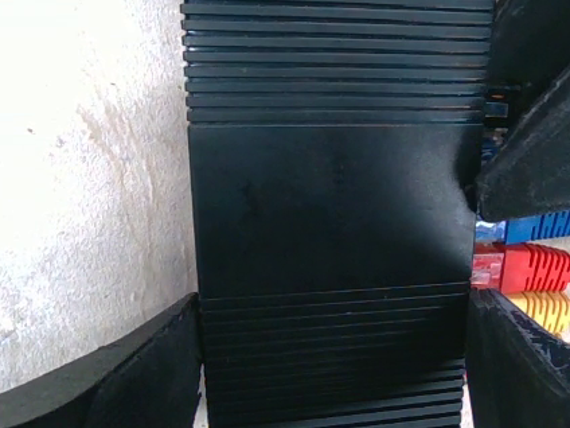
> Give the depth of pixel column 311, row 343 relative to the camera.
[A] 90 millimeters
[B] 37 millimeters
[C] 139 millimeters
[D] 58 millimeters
[C] 139 millimeters
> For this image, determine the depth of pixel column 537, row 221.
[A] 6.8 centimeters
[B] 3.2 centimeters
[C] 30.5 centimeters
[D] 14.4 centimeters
[D] 14.4 centimeters
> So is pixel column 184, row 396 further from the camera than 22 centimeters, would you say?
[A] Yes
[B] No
[B] No
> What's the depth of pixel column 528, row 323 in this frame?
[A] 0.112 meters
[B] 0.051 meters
[A] 0.112 meters
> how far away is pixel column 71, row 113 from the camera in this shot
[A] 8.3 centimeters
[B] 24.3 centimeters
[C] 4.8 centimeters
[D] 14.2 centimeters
[D] 14.2 centimeters
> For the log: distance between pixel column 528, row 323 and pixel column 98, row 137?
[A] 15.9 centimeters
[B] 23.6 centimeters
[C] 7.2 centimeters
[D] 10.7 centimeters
[D] 10.7 centimeters
